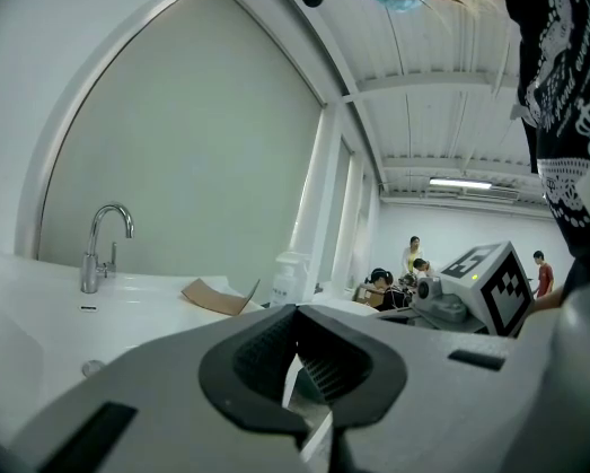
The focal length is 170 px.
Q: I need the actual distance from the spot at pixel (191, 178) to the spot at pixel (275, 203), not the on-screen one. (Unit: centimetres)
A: 64.3
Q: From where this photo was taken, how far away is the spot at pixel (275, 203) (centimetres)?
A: 123.9
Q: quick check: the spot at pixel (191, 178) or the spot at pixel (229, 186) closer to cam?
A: spot at pixel (191, 178)
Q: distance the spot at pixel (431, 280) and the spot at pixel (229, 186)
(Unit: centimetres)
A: 95.6
